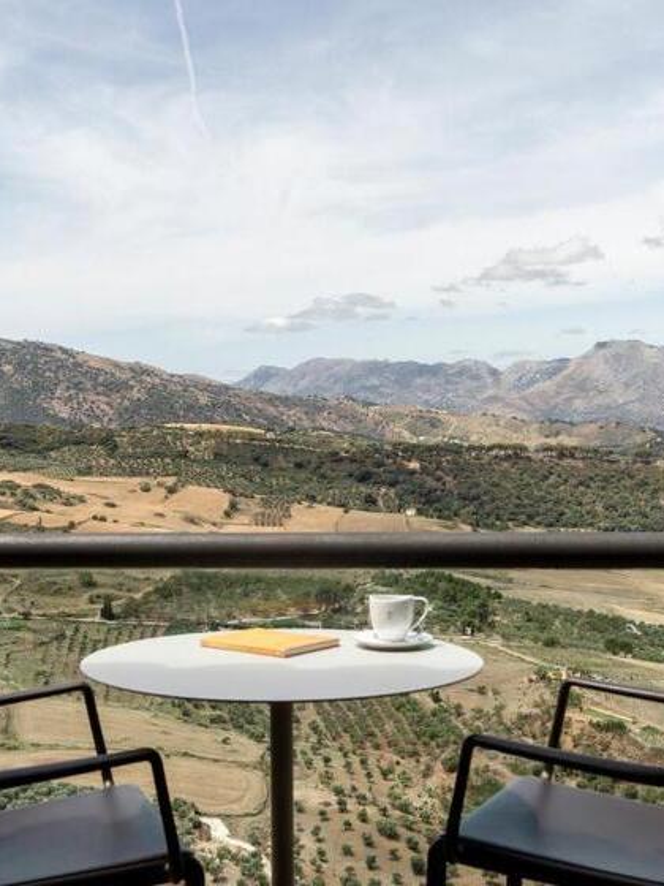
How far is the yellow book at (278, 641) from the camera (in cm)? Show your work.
Edge pixels: (201, 637), (339, 645)
Real size ≈ 27.9 cm
Apparent size = √((339 - 201)² + (645 - 637)²) = 138 px
Focal length ≈ 1160 px
Distance from the camera = focal length × real size / apparent size = 1160 × 27.9 / 138 = 234.5 cm
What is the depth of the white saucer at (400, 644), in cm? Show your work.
Edge pixels: (354, 640), (435, 643)
Real size ≈ 16.4 cm
Apparent size = √((435 - 354)² + (643 - 640)²) = 81 px
Distance from the camera = focal length × real size / apparent size = 1160 × 16.4 / 81 = 234.9 cm
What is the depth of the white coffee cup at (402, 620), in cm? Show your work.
Edge pixels: (367, 610), (430, 610)
Real size ≈ 12.5 cm
Apparent size = 430 - 367 = 63 px
Distance from the camera = focal length × real size / apparent size = 1160 × 12.5 / 63 = 230.2 cm
